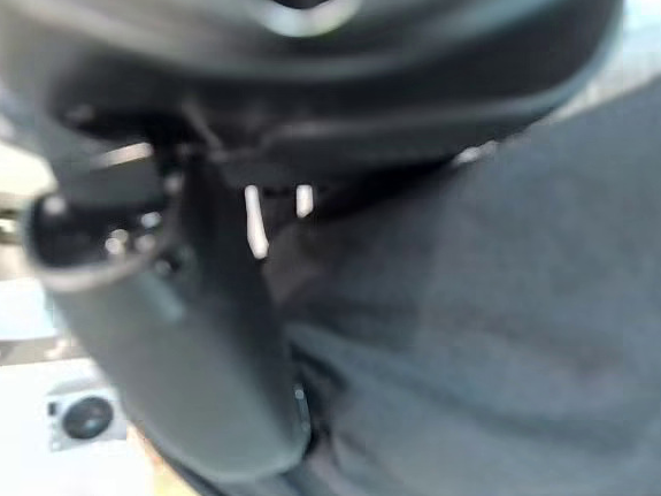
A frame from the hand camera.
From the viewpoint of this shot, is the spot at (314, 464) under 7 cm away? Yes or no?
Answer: no
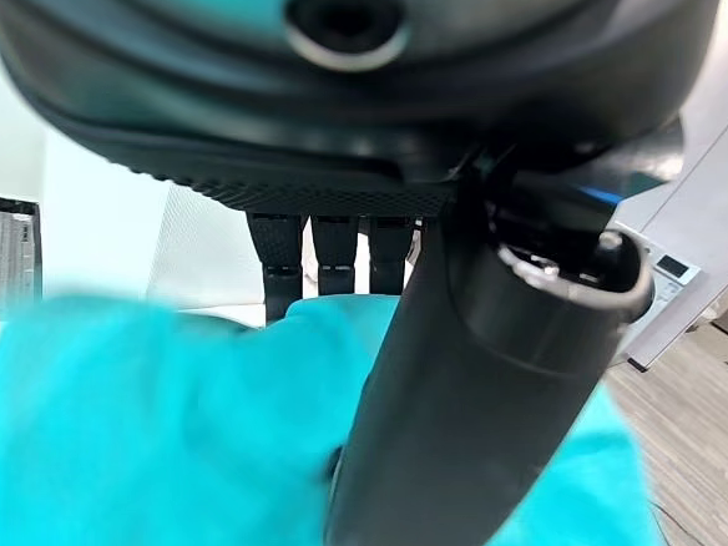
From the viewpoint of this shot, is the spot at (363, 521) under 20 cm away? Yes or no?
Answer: yes
